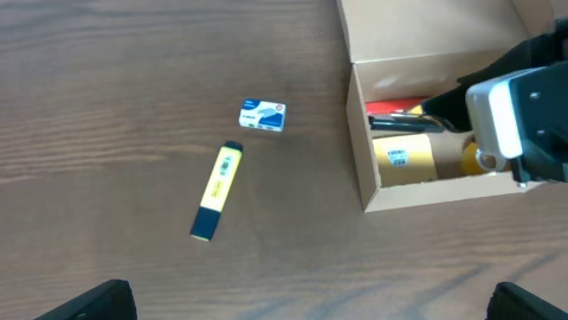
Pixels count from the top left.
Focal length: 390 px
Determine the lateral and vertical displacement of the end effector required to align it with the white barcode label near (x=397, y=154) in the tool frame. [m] 0.104 right and 0.112 down
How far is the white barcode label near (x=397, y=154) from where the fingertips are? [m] 0.367
